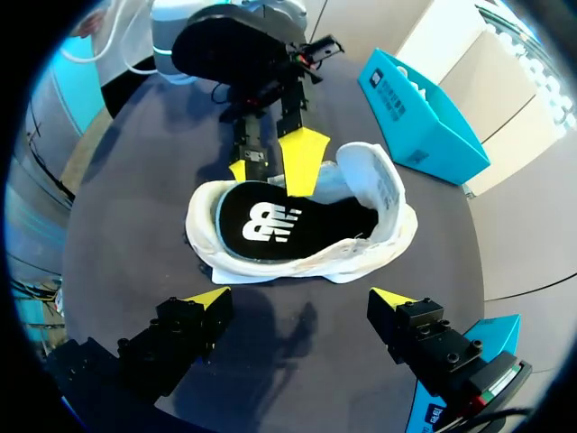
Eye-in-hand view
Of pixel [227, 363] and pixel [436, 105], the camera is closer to pixel [227, 363].
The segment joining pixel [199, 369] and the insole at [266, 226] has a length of 19.9 centimeters.
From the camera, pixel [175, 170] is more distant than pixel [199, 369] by 7.6 centimeters.
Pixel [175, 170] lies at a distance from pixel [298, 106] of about 22.2 centimeters.
